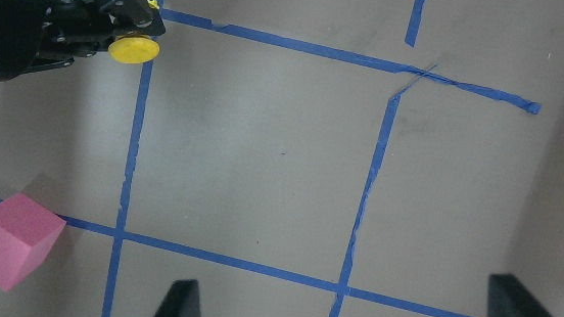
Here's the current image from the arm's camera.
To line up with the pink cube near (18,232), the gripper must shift left.
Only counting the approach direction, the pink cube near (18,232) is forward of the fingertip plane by 29.0 cm.
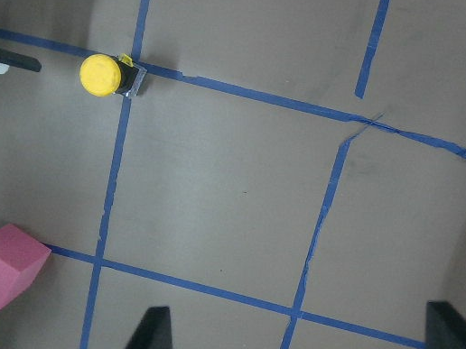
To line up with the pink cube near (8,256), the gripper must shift left.
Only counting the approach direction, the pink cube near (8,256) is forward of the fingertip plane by 29.1 cm.
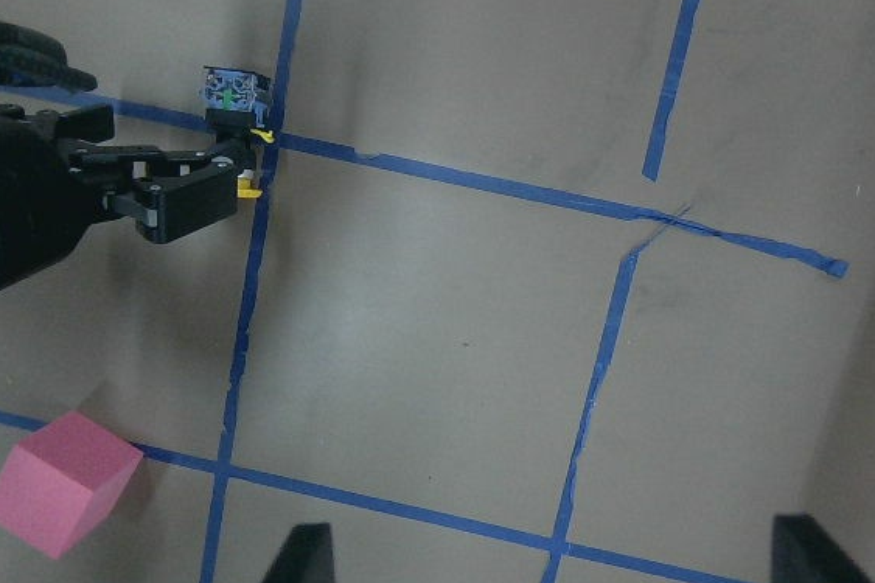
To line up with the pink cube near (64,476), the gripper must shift left.
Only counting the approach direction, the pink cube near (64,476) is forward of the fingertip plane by 29.0 cm.
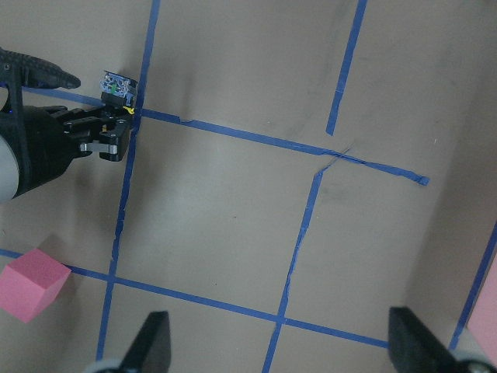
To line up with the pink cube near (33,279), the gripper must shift left.
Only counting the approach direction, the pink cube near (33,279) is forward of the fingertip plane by 29.0 cm.
